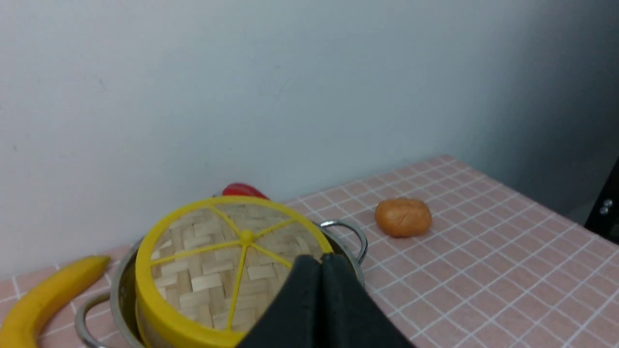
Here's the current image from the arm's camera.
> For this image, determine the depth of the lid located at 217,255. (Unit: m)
0.449 metres, roughly.
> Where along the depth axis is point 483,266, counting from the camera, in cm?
Roughly 64.3 centimetres from the viewpoint.
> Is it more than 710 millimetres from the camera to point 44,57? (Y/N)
N.
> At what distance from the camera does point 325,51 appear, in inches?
It's roughly 26.9 inches from the lens.
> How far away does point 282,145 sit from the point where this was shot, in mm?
The camera is 720 millimetres from point 282,145.
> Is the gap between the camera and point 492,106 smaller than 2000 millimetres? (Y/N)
Y.
